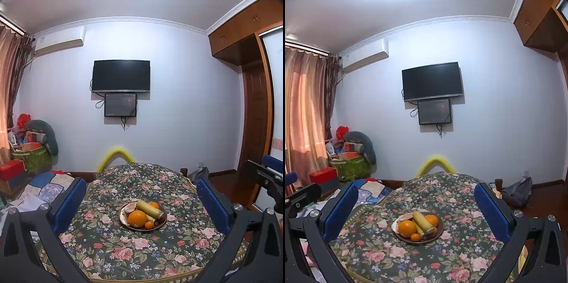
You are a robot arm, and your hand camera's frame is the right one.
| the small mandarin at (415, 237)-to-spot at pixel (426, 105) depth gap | 1.2 m |
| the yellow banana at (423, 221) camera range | 0.4 m |
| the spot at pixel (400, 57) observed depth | 1.7 m |
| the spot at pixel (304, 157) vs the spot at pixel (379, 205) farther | the spot at pixel (304, 157) |
